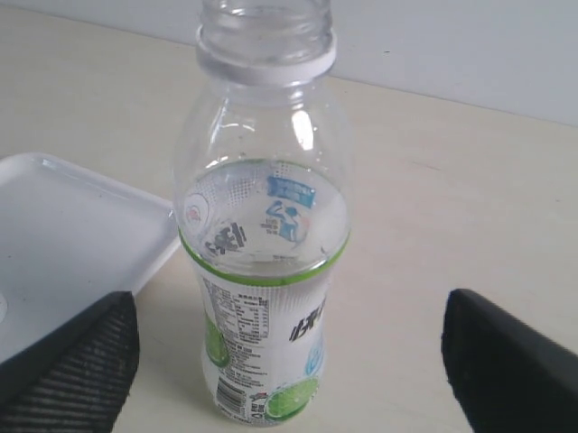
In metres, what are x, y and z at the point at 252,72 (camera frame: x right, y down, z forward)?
(-0.009, -0.034, 0.119)

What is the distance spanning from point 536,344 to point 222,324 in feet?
0.453

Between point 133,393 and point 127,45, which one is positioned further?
point 127,45

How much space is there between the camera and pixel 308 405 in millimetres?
265

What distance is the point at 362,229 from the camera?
37.4 cm

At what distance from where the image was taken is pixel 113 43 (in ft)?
1.998

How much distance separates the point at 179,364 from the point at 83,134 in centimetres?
27.9

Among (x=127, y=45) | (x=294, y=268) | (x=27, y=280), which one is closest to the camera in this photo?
(x=294, y=268)

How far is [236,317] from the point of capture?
182 millimetres

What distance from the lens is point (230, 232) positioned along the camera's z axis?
0.505ft

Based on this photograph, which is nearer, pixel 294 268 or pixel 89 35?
pixel 294 268

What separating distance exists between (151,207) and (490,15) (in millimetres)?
382

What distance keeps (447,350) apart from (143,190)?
34.0 cm

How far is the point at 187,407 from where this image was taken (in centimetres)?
26.2

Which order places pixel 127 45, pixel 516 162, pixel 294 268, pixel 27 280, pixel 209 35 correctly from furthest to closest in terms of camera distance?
pixel 127 45, pixel 516 162, pixel 27 280, pixel 294 268, pixel 209 35

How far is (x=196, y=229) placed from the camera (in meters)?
0.159

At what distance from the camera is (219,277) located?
0.526 feet

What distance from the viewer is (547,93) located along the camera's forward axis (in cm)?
48.7

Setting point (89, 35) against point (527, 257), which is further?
point (89, 35)

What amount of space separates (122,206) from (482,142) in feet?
1.204

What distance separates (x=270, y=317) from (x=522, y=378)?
0.112m

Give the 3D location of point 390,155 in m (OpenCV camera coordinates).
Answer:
(0.104, -0.044, 0.452)

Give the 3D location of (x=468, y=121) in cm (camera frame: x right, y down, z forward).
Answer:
(20.4, -8.8, 50.6)
